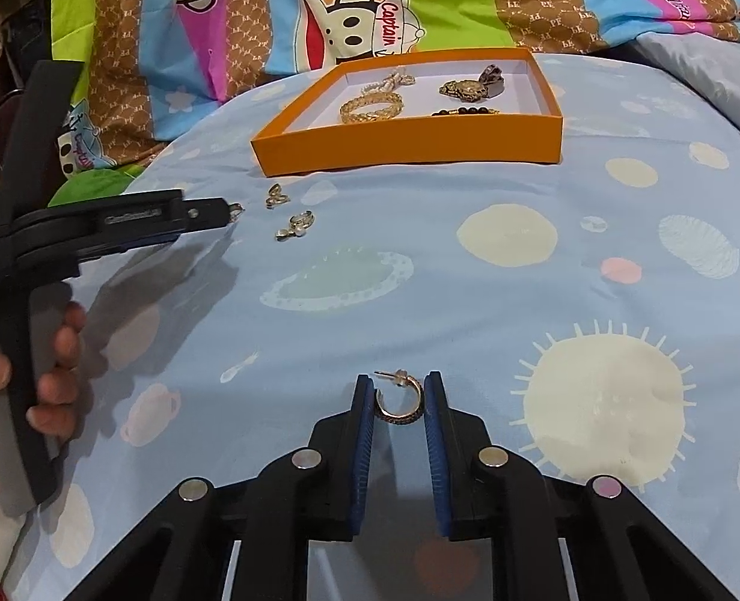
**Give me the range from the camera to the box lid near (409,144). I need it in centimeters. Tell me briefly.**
Looks like 21.5 centimetres.

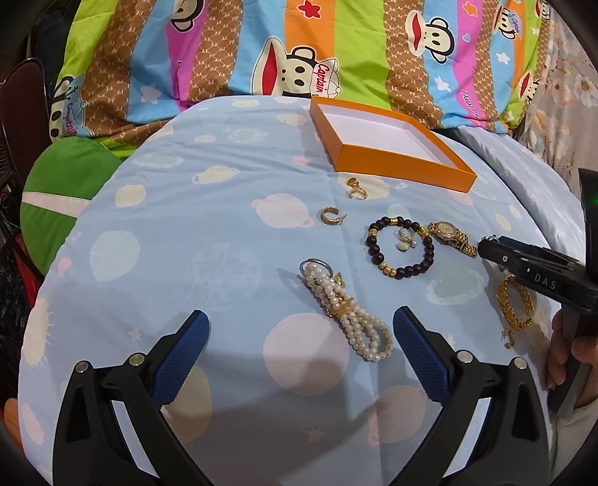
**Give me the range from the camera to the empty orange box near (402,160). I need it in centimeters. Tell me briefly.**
Looks like 22.0 centimetres.

